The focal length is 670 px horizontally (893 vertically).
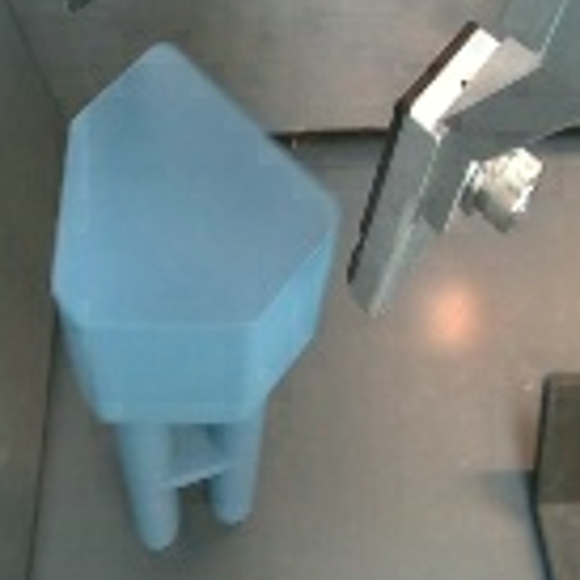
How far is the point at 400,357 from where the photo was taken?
12.51 inches

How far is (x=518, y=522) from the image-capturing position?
11.58 inches

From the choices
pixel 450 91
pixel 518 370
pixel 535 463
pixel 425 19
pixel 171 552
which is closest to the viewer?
pixel 450 91

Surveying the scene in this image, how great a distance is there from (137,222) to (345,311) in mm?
184

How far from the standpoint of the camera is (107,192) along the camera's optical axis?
0.153m

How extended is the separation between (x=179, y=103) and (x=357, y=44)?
0.200m

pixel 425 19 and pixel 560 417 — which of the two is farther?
pixel 425 19

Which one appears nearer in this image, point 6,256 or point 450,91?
point 450,91

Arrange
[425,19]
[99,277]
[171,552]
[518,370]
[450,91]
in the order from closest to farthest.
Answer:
1. [450,91]
2. [99,277]
3. [171,552]
4. [518,370]
5. [425,19]

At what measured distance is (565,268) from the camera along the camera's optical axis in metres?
0.348

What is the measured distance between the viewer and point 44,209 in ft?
1.006

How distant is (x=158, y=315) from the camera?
14.2 cm

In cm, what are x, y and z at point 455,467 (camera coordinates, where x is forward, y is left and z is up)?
(30.0, -6.8, -5.6)

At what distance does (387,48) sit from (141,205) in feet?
0.745

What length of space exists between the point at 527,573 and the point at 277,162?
0.190 m

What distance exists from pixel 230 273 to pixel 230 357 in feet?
0.048

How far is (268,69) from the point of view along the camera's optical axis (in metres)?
0.344

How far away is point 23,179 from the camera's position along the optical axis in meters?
0.299

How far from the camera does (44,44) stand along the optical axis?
0.326 m

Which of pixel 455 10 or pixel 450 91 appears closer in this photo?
pixel 450 91

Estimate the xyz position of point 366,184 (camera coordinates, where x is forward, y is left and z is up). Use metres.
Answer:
(0.355, -0.038, 0.042)

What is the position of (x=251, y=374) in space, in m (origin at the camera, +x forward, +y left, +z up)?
(0.159, 0.009, -0.015)

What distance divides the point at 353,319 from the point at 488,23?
0.450ft
